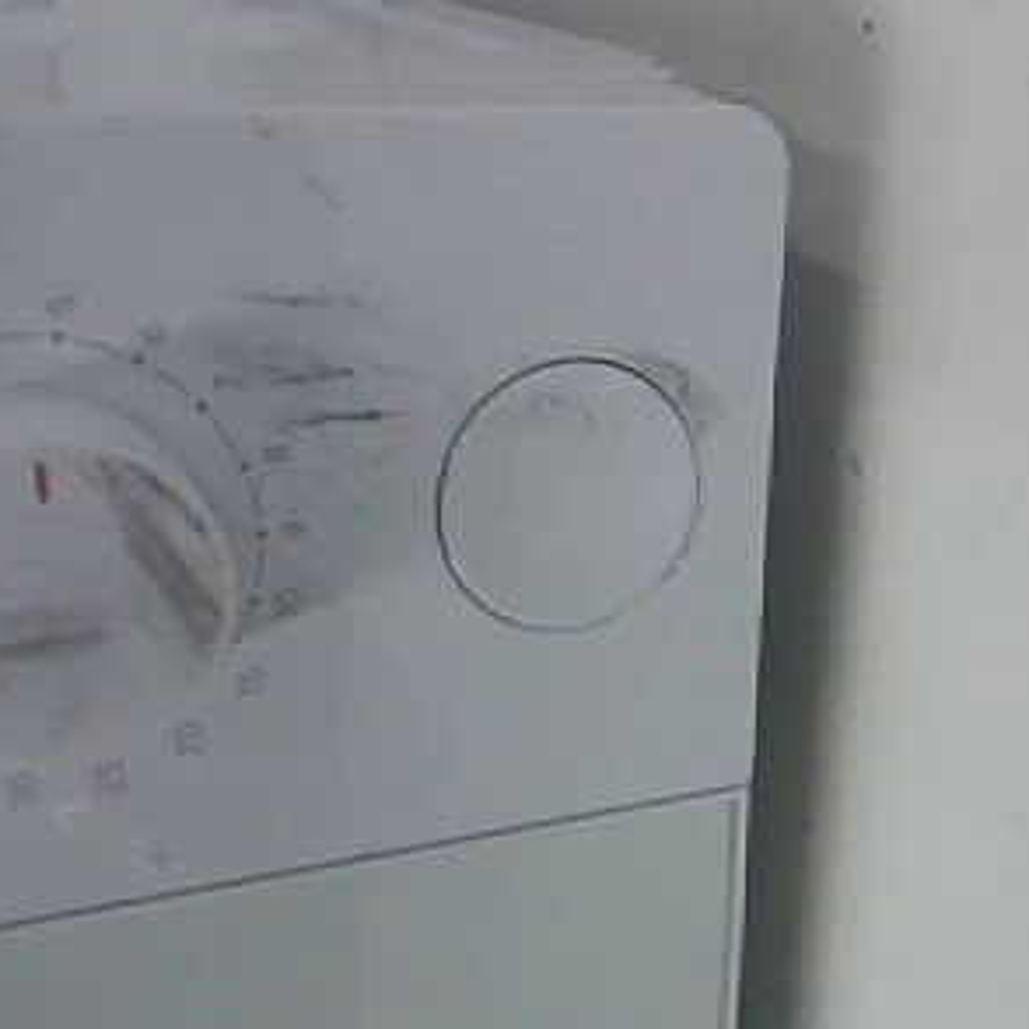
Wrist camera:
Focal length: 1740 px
Input: Grasp planning: width of the button near (572, 491)? Report lengths in millimeters. Reply in plain English.
Output: Maybe 35 mm.
Input: Give me the depth of the button near (572, 491). Report lengths in millimeters. Reply in plain English.
Output: Depth: 221 mm.
